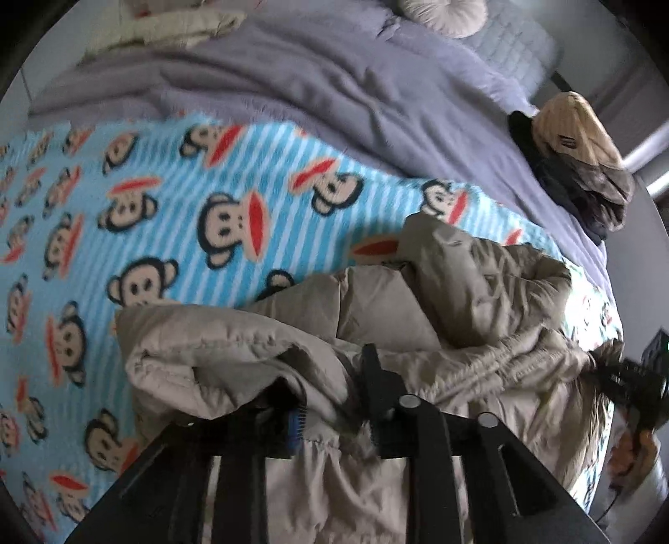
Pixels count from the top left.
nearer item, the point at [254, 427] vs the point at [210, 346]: The point at [254, 427].
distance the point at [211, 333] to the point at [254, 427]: 5 centimetres.
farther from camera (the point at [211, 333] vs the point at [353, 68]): The point at [353, 68].
